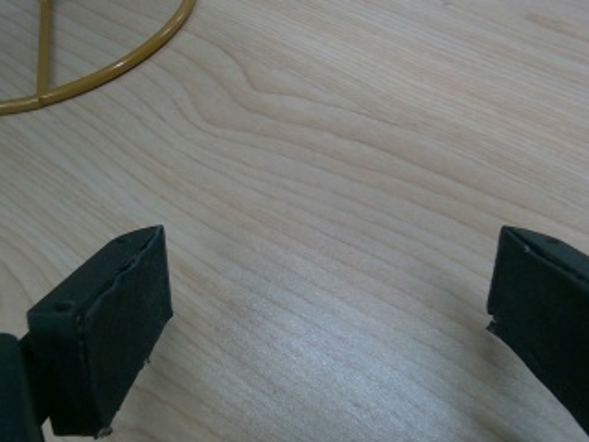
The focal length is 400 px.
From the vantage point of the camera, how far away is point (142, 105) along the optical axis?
16.1 centimetres

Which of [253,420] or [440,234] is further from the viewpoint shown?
[440,234]

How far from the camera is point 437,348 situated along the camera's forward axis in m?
0.105

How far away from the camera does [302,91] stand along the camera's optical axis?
0.160 metres

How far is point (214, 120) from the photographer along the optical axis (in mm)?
154

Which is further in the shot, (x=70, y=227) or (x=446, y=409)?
(x=70, y=227)

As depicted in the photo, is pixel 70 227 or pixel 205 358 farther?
pixel 70 227

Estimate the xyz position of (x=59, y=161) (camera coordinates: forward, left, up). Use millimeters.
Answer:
(148, 87, 22)

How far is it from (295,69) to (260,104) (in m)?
0.024

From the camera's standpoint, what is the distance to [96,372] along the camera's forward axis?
65mm

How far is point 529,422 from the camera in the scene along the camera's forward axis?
9.4cm

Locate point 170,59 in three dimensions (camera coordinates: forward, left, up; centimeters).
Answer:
(17.5, 5.5, 7.1)

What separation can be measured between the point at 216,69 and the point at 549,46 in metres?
0.140

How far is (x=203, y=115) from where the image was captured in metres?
0.156

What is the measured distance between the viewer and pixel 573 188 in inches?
5.05

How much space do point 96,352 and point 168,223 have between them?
69mm

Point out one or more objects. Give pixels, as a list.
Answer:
- ring (45, 87)

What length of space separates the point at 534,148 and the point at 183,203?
0.122 metres
